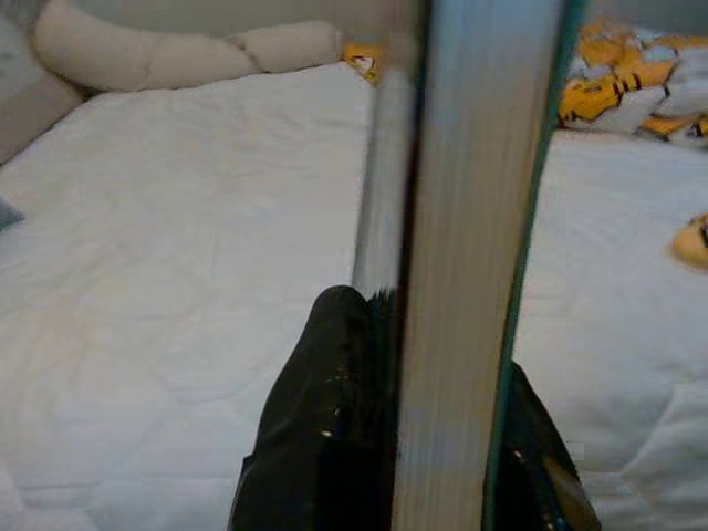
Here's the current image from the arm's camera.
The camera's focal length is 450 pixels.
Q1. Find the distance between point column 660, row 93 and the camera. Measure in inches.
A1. Roughly 25.8 inches from the viewpoint.

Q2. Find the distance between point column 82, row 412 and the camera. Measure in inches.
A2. Roughly 13.1 inches from the viewpoint.

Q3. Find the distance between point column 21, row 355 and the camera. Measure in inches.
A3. Roughly 14.9 inches from the viewpoint.

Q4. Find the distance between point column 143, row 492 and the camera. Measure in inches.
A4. Roughly 11.8 inches from the viewpoint.

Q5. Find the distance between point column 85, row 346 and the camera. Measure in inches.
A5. Roughly 15.1 inches from the viewpoint.

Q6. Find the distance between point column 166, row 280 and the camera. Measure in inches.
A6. Roughly 18.0 inches from the viewpoint.

